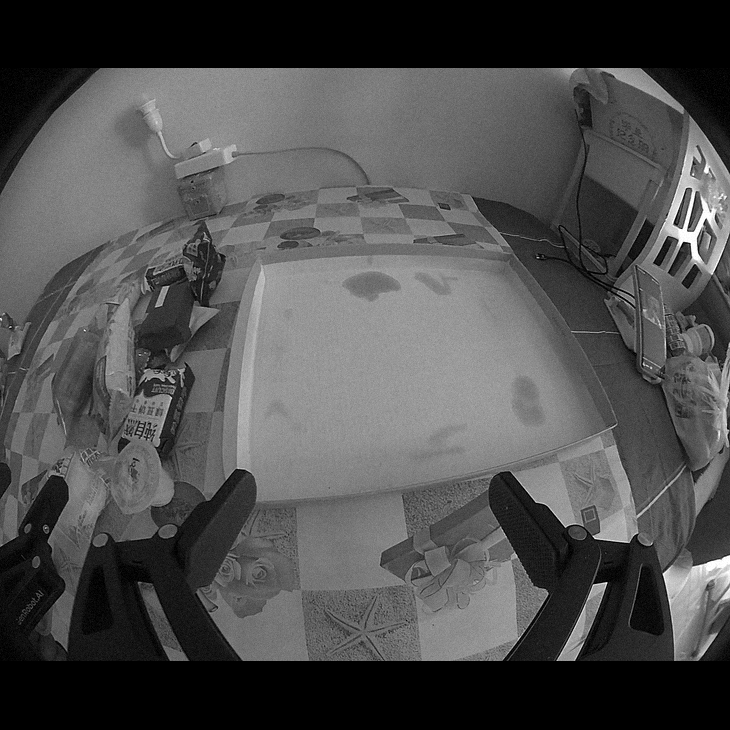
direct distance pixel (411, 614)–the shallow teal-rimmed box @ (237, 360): 20.1 cm
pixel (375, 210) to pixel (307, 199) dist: 12.8 cm
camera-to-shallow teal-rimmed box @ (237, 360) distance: 18.1 cm
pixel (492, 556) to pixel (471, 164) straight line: 62.8 cm
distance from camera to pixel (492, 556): 14.6 cm
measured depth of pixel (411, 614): 12.6 cm
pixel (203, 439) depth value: 17.8 cm
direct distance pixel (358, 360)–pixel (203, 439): 13.4 cm
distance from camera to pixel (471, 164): 40.0 cm
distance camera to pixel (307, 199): 39.4 cm
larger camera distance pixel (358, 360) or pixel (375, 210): Pixel (375, 210)
